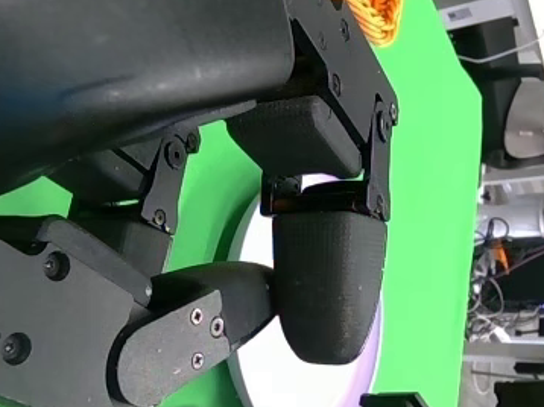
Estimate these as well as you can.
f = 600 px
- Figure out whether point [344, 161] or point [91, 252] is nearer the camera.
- Point [91, 252].
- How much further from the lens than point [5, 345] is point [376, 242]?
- 5.9 centimeters.
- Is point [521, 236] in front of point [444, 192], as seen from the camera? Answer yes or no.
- No.
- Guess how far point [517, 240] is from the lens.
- 292.9 centimeters.
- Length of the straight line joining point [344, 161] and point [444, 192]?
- 61.3 centimeters.
